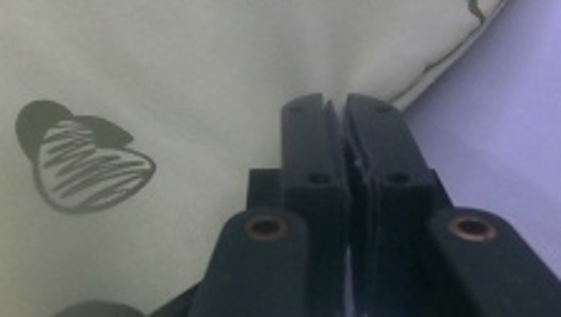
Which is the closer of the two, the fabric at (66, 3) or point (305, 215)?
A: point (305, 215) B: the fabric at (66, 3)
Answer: A
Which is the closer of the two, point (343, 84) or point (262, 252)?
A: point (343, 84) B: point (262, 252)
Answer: B
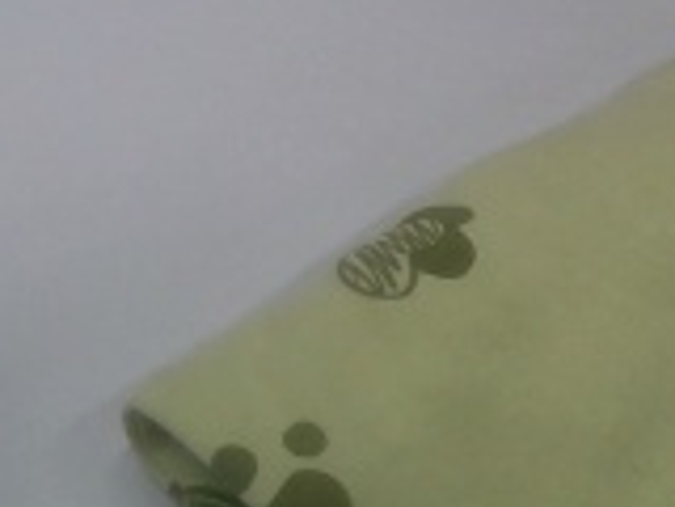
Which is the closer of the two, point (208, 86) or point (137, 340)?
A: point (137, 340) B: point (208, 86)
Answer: A
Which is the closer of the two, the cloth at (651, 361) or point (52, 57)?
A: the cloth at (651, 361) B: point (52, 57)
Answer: A
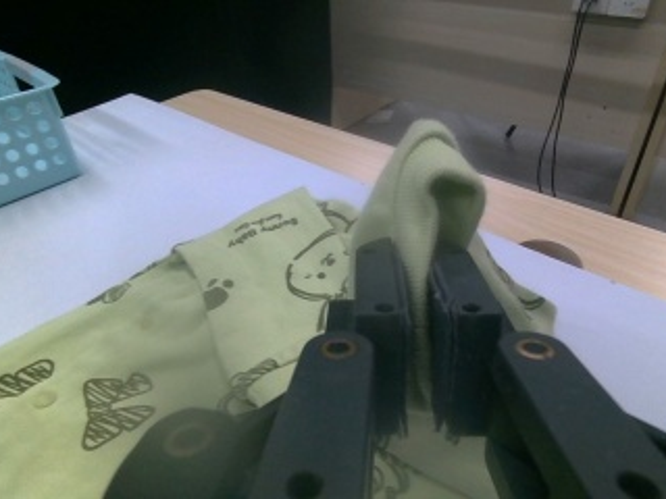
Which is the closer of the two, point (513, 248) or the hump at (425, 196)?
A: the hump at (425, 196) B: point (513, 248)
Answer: A
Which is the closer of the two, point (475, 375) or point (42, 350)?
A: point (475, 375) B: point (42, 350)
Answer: A
